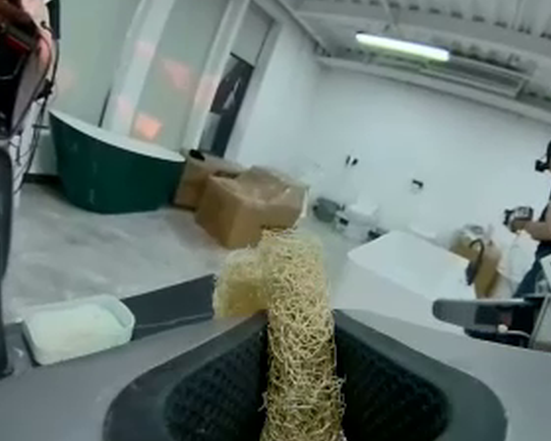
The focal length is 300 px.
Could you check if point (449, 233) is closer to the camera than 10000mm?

Yes

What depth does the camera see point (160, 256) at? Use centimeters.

202.0cm

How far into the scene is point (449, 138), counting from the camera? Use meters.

3.831m

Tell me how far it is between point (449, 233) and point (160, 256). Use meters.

3.840m

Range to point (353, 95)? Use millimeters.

4513mm

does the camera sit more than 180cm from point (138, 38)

Yes

